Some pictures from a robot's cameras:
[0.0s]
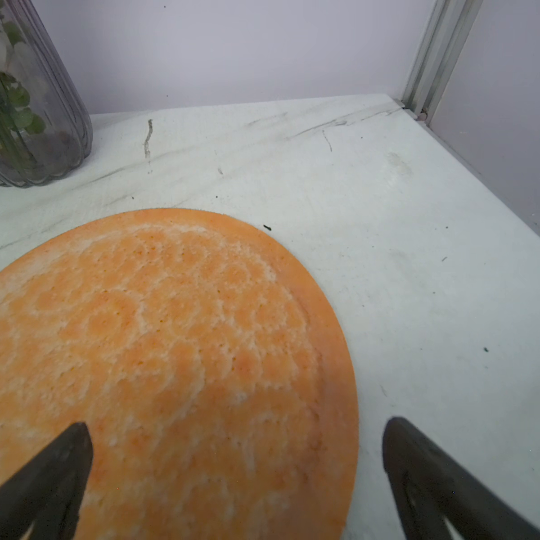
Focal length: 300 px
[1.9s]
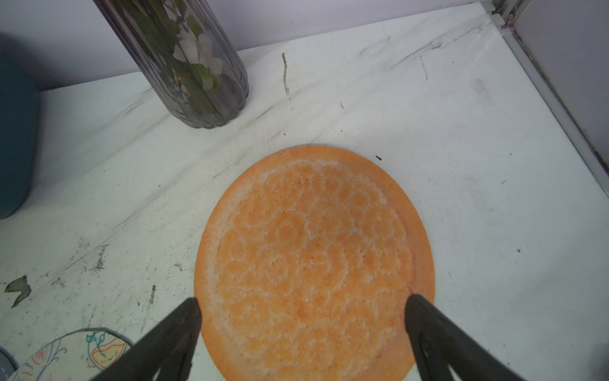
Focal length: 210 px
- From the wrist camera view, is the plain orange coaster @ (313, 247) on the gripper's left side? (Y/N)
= N.
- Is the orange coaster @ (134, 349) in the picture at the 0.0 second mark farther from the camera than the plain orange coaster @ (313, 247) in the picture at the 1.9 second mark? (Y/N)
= N.
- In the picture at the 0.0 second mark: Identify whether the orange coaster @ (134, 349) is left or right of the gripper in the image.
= left
